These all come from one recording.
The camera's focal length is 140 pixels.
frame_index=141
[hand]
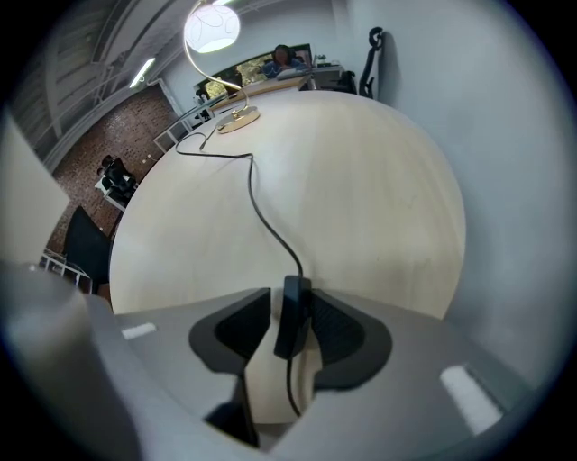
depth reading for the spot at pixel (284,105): 37.6cm
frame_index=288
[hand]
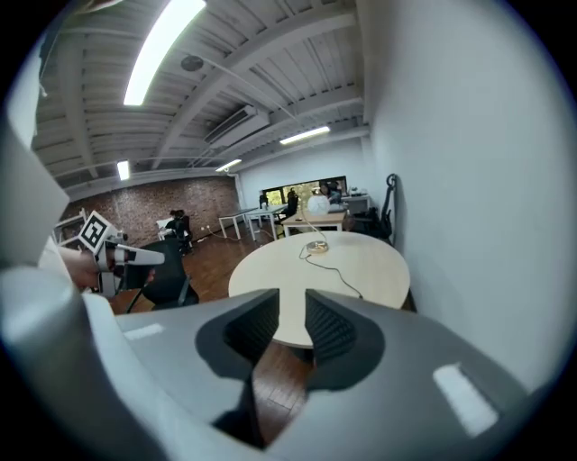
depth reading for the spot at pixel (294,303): 48.1cm
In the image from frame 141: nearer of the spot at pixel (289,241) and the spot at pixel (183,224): The spot at pixel (289,241)
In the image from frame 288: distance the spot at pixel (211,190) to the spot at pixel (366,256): 611.5cm
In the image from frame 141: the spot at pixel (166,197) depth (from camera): 25.2cm
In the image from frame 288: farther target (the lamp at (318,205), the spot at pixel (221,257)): The spot at pixel (221,257)
